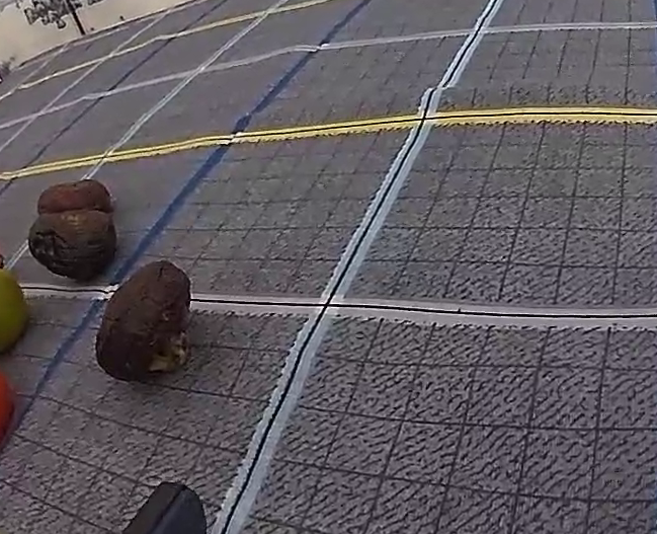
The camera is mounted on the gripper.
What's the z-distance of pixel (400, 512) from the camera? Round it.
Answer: ~5 in
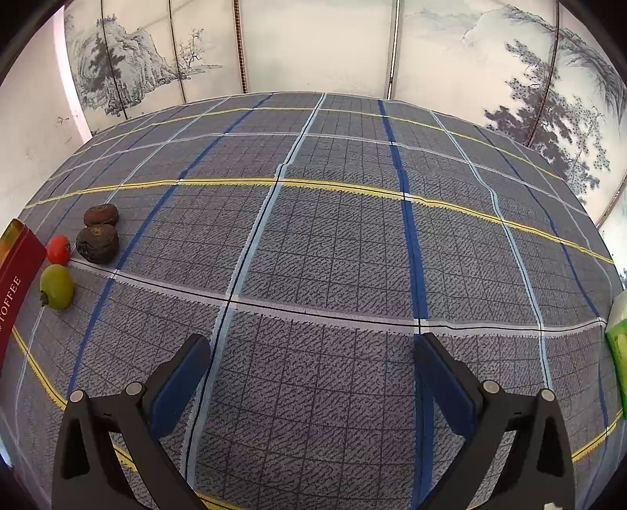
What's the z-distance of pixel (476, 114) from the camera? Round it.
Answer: ~20 in
